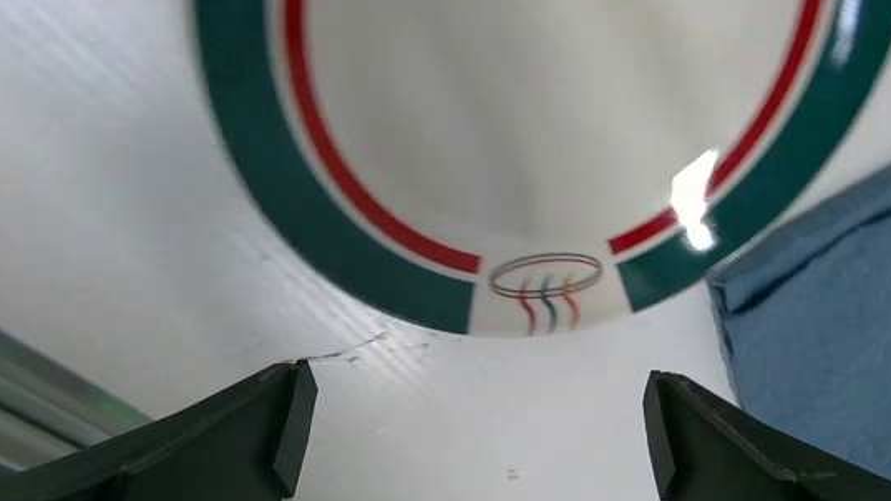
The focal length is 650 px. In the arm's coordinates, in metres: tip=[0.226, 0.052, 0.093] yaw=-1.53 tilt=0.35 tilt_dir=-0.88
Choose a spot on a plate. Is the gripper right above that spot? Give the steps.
Plate: pixel (551, 90)
Where the gripper would land: (416, 216)
Error right in the image ~ 0.045 m
Error up in the image ~ 0.034 m
Image right, in the arm's axes = (cos(yaw), sin(yaw)) = (cos(-1.53), sin(-1.53)) = (0.041, -0.999)
Image up, in the arm's axes = (-sin(yaw), cos(yaw)) = (0.999, 0.041)
Move = error right * image right + error up * image up = 0.045 * (0.041, -0.999) + 0.034 * (0.999, 0.041) = (0.036, -0.044) m
Goal = tip + move = (0.226, 0.052) + (0.036, -0.044) = (0.262, 0.008) m
Length of the move = sqrt(0.036**2 + (-0.044)**2) = 0.057 m
Lined up (within 0.02 m)? 0.057 >= 0.02, so no
